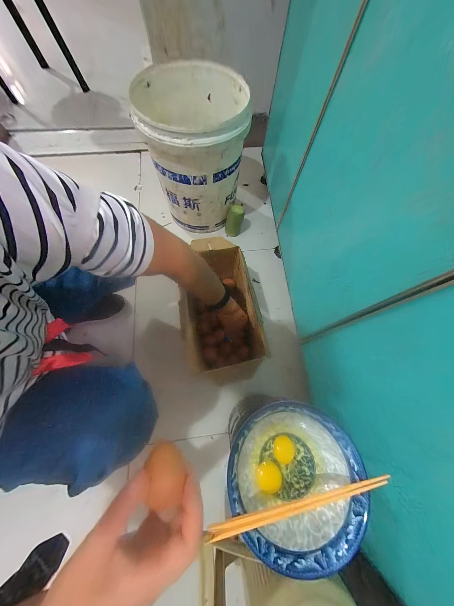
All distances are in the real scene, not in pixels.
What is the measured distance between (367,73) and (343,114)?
61 mm

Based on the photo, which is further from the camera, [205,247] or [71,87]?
[71,87]

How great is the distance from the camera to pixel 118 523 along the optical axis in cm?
14.8

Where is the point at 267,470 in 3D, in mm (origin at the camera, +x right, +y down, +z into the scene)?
(61, 252, 300)

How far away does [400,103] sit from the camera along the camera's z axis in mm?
410

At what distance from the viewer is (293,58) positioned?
576 millimetres

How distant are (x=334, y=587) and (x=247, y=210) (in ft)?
3.085

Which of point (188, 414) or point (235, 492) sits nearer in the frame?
point (235, 492)

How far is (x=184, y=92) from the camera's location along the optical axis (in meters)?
0.545

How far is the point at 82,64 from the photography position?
914 mm

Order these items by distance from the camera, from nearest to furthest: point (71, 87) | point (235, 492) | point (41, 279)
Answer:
point (41, 279), point (235, 492), point (71, 87)

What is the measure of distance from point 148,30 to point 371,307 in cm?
104.1

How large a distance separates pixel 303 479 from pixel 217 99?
0.964 m

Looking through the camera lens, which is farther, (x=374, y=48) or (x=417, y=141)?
(x=417, y=141)

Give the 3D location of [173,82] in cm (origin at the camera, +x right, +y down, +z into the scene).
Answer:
(-14.4, -59.2, 53.4)

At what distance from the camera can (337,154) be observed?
497mm

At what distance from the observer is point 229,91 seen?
0.560 metres

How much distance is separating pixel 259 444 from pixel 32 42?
1.849 m

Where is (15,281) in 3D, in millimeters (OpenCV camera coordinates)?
(-171, -17, 160)

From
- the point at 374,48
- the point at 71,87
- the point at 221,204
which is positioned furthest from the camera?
the point at 71,87

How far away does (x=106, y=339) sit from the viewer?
642 mm

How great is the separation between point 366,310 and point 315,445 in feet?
0.732

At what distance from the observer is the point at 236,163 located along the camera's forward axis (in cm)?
57.7
